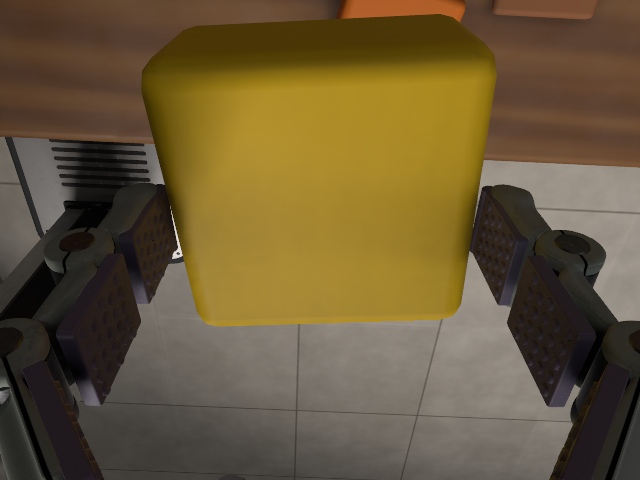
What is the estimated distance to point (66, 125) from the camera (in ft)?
1.541

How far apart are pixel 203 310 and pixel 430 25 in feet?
0.358

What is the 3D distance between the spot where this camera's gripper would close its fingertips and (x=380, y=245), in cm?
1.7

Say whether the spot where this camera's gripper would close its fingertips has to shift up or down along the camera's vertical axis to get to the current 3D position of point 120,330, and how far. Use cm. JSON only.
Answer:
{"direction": "down", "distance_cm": 2.3}

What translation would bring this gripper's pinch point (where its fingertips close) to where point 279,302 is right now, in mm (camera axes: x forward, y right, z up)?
(15, -14, -23)

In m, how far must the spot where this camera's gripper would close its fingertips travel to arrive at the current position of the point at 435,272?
0.037

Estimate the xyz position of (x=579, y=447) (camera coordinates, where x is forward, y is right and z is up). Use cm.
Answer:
(7.2, 3.8, -3.1)

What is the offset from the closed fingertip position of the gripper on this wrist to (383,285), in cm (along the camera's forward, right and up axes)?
(1.1, 1.9, -1.7)

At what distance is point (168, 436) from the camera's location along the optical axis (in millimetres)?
2107

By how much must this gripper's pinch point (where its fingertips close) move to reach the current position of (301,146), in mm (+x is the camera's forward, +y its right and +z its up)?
(-15, -6, 21)

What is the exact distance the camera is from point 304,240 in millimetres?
141

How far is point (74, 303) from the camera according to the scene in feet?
0.319

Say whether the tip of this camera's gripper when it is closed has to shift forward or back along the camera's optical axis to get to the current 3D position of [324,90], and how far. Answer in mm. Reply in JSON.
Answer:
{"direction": "back", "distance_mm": 23}

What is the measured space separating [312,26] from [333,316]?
3.48 inches

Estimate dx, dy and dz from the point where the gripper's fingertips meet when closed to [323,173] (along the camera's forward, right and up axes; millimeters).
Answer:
(-11, 0, 15)

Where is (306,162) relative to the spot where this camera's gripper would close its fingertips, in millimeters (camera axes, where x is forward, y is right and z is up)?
(-13, -5, 17)

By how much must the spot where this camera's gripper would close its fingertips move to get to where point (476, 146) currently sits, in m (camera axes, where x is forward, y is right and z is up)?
(-0.014, 0.039, 0.021)

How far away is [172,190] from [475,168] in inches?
3.24

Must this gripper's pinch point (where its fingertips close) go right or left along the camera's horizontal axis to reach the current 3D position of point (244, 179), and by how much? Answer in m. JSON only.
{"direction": "left", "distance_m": 0.021}

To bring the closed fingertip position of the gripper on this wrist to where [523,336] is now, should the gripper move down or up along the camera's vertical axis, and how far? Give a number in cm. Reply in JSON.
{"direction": "down", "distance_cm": 2.5}
